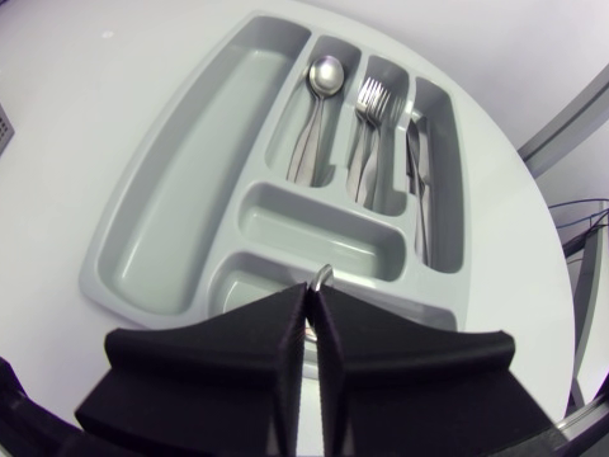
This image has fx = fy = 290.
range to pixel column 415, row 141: 32.6 cm
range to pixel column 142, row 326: 17.4 cm
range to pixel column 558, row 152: 36.8 cm
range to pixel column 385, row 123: 31.6 cm
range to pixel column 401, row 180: 26.4 cm
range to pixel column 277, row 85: 30.7 cm
